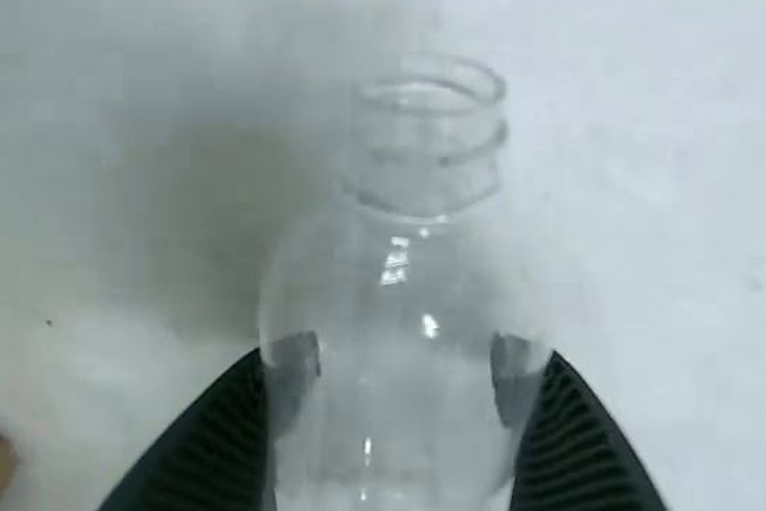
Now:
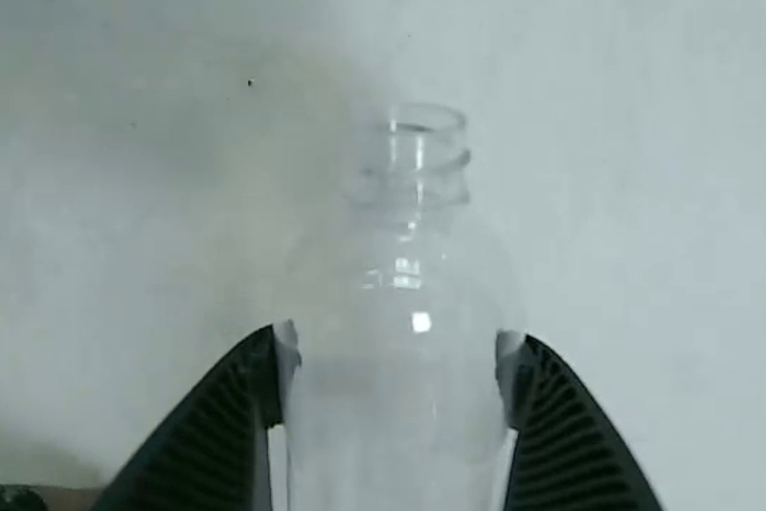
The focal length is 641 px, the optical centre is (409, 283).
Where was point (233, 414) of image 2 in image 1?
on the gripper
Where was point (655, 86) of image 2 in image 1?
out of view
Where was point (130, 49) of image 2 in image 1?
[400, 457]
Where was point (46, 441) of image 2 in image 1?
out of view
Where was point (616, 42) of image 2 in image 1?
out of view
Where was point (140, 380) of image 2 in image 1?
out of view
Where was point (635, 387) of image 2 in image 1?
out of view
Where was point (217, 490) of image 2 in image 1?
on the gripper
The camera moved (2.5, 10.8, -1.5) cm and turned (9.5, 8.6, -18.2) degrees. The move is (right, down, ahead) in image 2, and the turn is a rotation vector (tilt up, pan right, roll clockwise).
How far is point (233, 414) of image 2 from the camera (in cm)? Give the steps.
In image 1: it moves with the camera, so can't triangulate
Depth by eye ~ 10.9 cm
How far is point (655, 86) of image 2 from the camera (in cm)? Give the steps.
In image 1: out of view, so can't triangulate
Depth by eye ~ 14.3 cm
